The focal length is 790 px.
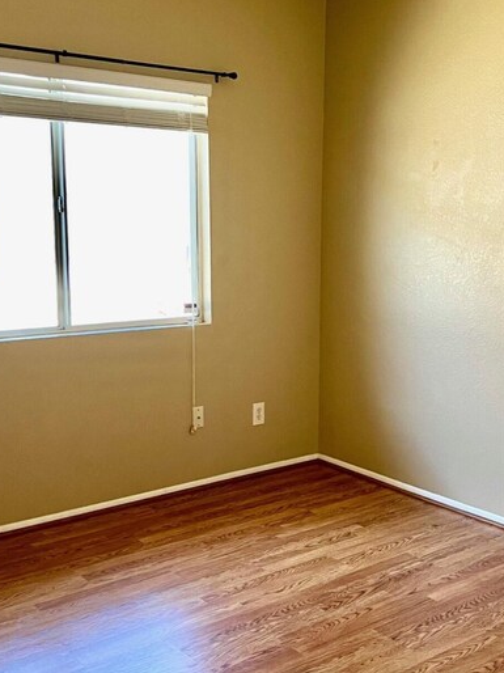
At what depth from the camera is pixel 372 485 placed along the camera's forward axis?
4.11 metres

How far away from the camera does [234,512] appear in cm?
373

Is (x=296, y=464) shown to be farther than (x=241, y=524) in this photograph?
Yes

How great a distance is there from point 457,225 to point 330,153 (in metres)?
0.97

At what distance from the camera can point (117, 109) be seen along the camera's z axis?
11.6 ft

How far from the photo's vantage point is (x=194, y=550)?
3313 millimetres

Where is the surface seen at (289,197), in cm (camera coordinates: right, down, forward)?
(20, -74, 419)

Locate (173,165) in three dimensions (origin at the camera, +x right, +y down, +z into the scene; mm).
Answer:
(-376, -823, 3849)

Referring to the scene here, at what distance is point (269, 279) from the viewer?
418cm

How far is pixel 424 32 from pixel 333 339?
1641mm

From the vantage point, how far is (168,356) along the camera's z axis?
12.7ft

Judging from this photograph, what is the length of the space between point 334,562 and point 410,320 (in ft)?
4.23

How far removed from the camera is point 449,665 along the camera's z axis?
242 centimetres

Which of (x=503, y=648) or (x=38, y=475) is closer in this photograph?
(x=503, y=648)

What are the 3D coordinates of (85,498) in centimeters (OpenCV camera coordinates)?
(-76, 75, 369)

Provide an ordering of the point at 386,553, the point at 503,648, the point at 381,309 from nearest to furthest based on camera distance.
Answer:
the point at 503,648 → the point at 386,553 → the point at 381,309

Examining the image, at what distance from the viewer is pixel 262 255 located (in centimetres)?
413

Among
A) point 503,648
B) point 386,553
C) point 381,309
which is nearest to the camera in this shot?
point 503,648

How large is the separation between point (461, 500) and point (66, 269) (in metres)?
2.12

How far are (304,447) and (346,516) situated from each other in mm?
861

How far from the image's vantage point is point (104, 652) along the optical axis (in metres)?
2.55

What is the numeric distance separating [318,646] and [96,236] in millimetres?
2041

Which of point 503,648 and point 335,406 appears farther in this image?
point 335,406
